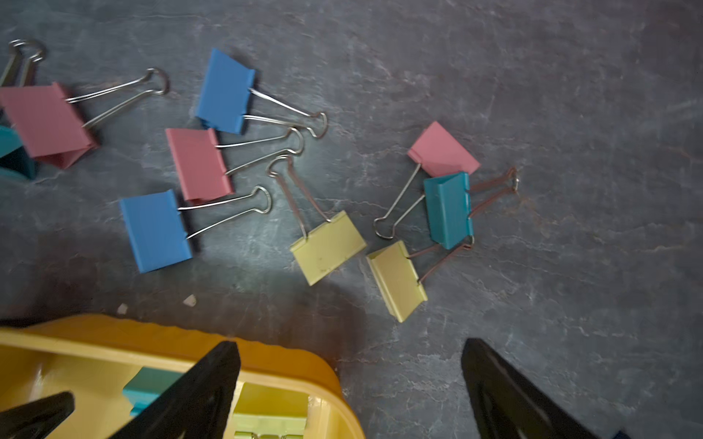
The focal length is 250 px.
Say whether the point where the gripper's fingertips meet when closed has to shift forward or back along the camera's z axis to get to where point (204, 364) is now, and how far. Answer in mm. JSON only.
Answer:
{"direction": "back", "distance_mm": 17}

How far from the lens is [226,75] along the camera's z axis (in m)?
0.191

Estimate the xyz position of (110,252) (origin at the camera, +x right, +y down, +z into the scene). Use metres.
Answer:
(-0.183, 0.026, 0.190)

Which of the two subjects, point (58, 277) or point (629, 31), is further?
point (629, 31)

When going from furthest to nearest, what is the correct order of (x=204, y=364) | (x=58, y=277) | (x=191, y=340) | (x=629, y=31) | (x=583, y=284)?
(x=629, y=31) > (x=583, y=284) > (x=58, y=277) > (x=191, y=340) > (x=204, y=364)

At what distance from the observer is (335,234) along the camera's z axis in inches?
7.57

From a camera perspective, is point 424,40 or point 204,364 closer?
point 204,364

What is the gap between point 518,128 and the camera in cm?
23.5

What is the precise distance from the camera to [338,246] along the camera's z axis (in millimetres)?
189

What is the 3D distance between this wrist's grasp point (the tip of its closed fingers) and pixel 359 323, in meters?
0.119

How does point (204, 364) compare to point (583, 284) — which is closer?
point (204, 364)

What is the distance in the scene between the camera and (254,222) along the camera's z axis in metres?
0.204

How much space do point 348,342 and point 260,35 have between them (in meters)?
0.257

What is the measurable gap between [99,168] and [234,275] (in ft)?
0.429

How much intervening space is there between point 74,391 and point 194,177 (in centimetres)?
16.9

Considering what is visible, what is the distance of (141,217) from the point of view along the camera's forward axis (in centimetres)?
17.5

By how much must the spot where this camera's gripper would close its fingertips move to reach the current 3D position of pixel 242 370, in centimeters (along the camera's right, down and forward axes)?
(-5.8, 2.9, 4.1)

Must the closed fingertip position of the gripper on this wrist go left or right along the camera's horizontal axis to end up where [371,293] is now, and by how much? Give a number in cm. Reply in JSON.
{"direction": "right", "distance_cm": 2.1}

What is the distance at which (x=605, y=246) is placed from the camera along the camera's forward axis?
0.779ft

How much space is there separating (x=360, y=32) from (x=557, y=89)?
0.657 ft

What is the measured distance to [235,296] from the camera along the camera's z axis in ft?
0.652

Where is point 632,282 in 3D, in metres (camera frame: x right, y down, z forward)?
(0.277, 0.060, 0.238)

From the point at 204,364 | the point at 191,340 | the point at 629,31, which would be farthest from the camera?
the point at 629,31

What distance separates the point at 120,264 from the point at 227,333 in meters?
0.096

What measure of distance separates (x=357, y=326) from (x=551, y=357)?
18.2cm

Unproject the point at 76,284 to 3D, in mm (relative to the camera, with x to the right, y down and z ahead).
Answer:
(-205, 48, 186)

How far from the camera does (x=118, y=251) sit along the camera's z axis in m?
0.191
